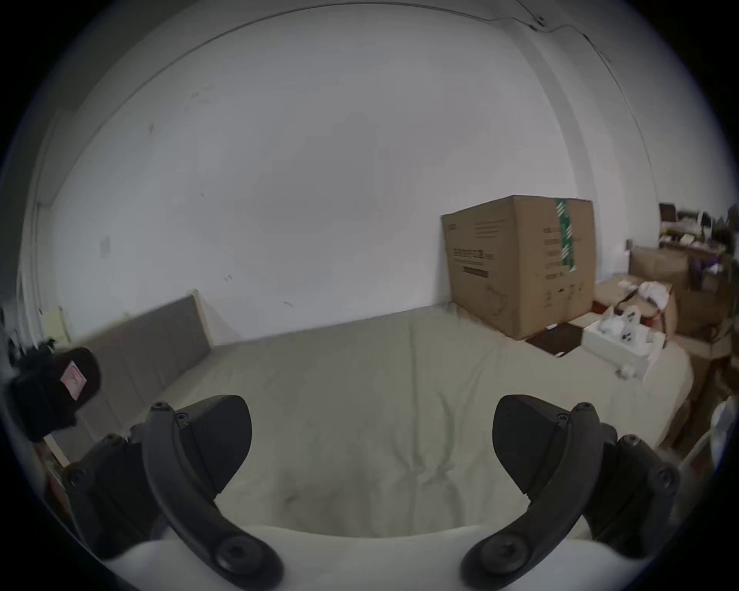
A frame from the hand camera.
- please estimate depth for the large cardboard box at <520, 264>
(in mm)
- 593mm
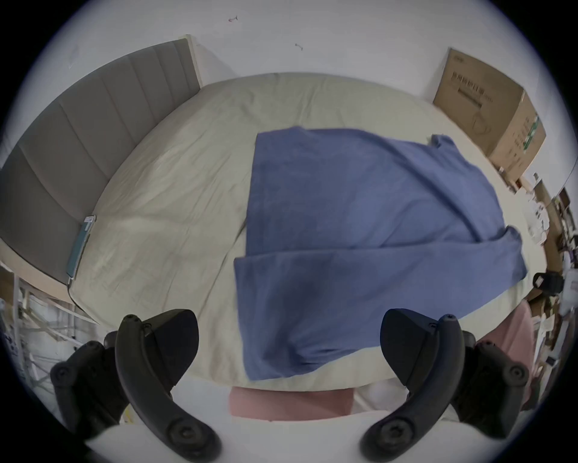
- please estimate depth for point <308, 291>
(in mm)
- 170mm
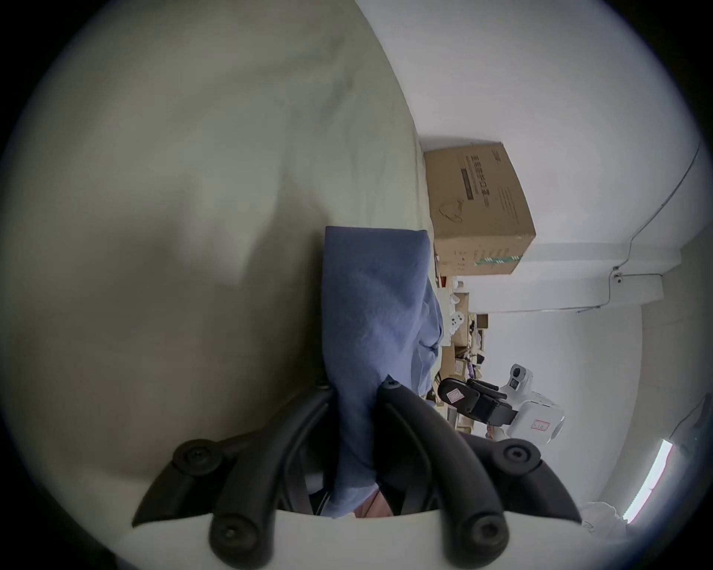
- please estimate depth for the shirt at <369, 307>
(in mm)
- 93mm
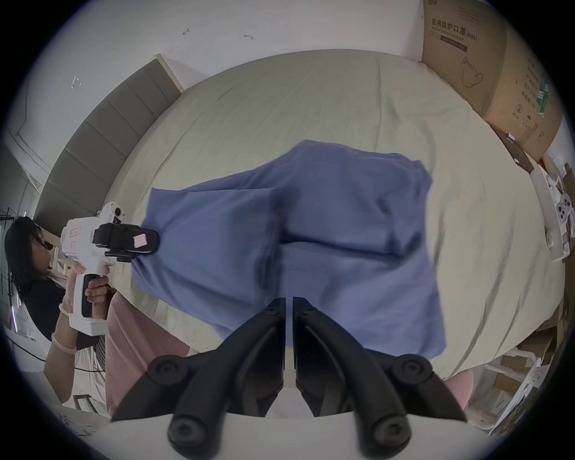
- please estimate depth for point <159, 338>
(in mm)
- 183mm
